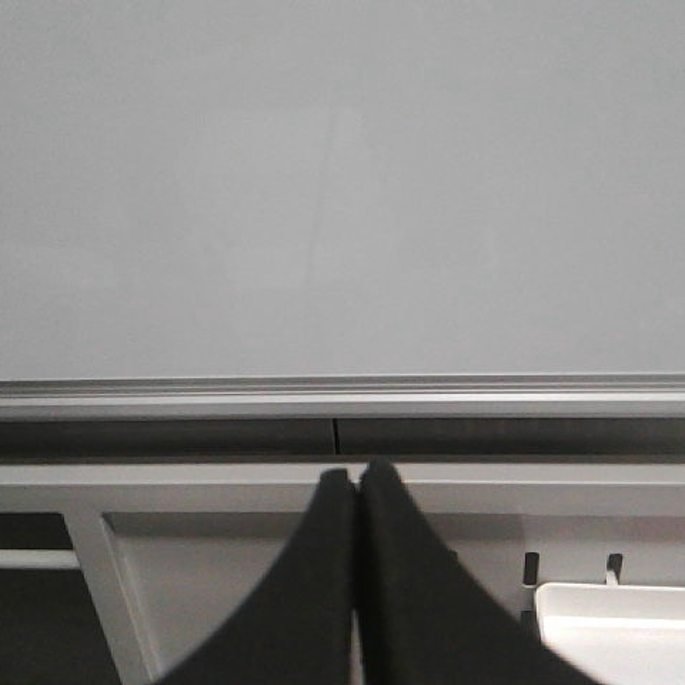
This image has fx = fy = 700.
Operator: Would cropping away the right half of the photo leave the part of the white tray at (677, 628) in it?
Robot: no
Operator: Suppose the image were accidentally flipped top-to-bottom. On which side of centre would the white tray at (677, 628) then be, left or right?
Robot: right
